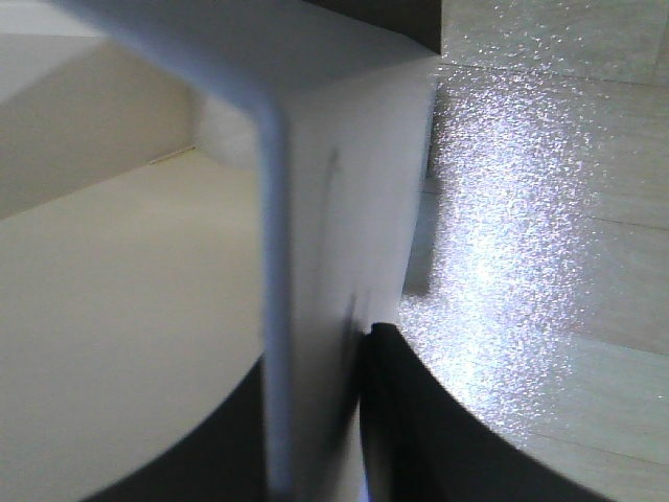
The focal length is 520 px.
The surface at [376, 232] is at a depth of 11.4 cm.
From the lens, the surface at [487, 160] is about 55.9 cm away.
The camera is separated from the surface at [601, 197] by 53.8 cm.
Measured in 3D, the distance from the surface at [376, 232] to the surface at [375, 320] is 2.2 cm.
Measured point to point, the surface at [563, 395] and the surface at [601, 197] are 23.2 cm apart.
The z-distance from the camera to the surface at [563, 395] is 59.7 cm.
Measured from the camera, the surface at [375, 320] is 12.1 cm away.
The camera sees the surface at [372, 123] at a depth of 8.6 cm.
